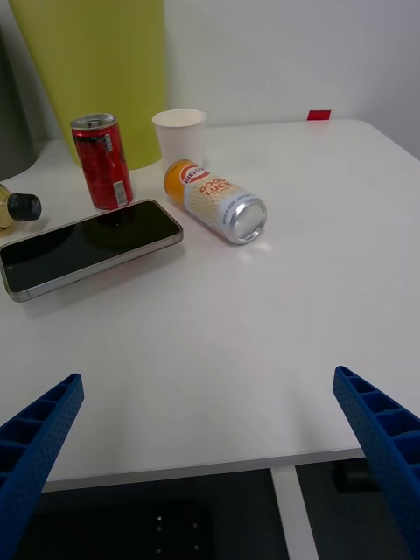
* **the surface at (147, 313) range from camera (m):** 0.303
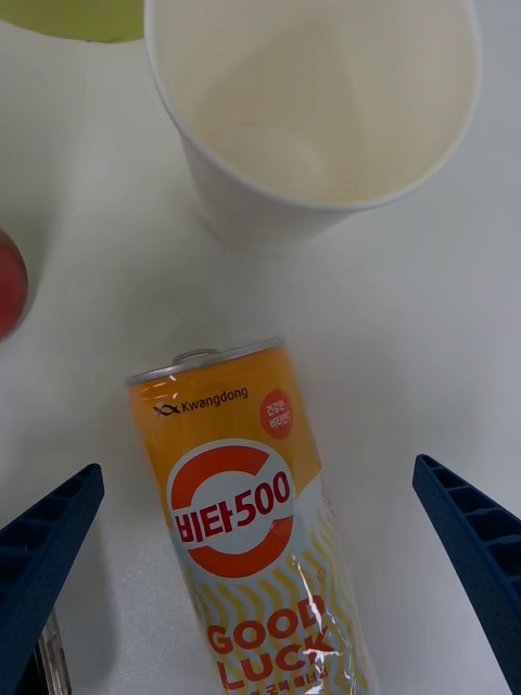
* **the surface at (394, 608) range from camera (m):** 0.172
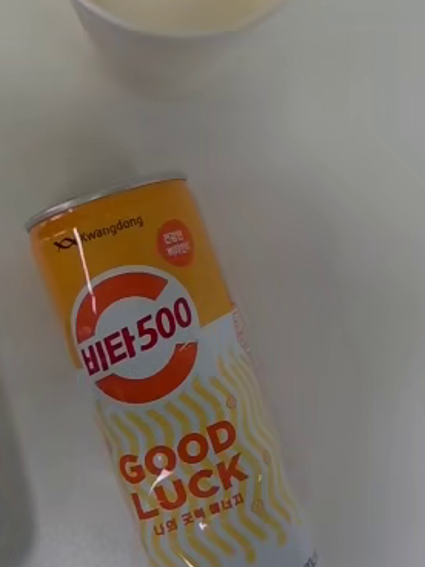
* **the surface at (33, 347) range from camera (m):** 0.211
